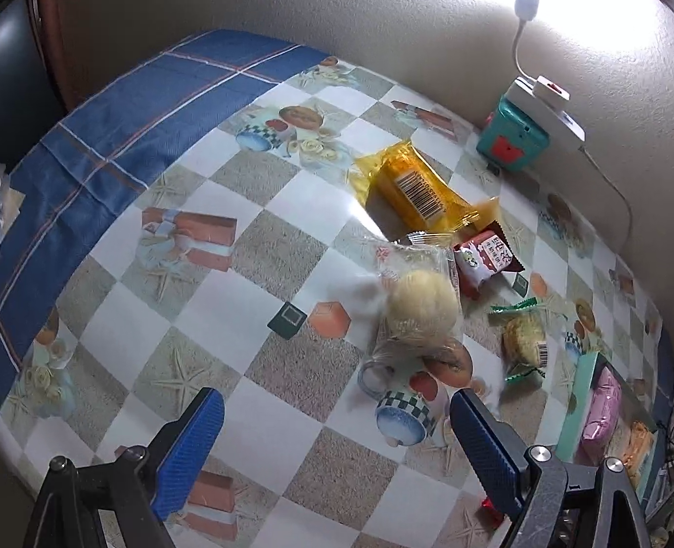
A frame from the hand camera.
The nearer to the camera, of the surface at x=221, y=132 and the surface at x=415, y=357, is the surface at x=415, y=357.
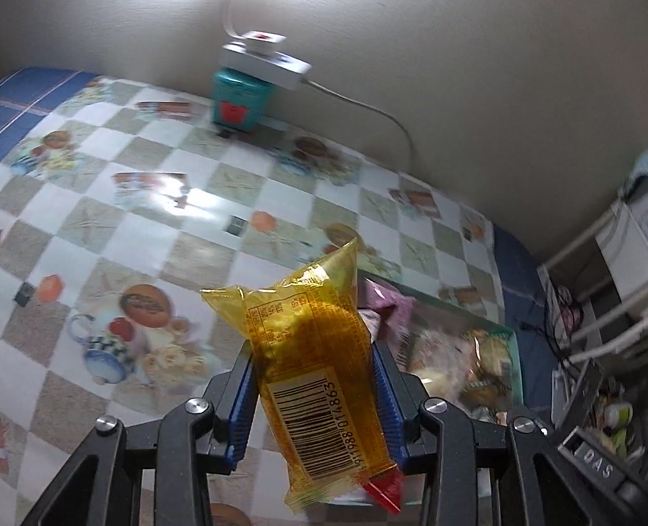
The nearer to the camera, of the surface at x=476, y=291 and the surface at x=357, y=466, is the surface at x=357, y=466.
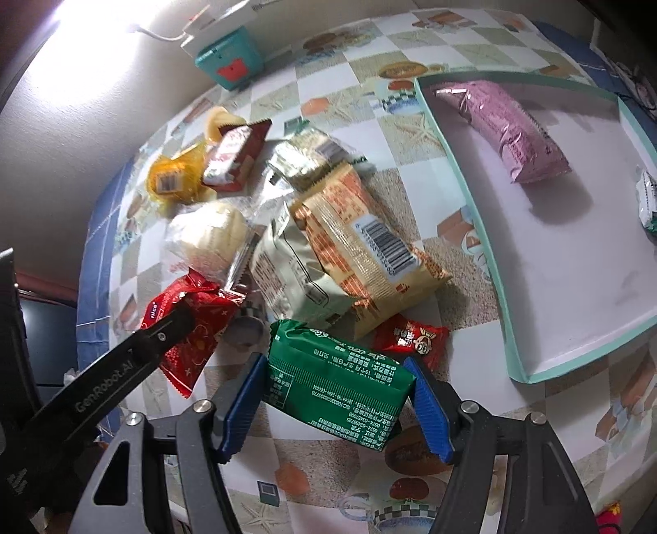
The nearer to the camera, of the surface at x=478, y=353 and the surface at x=277, y=404, is the surface at x=277, y=404.
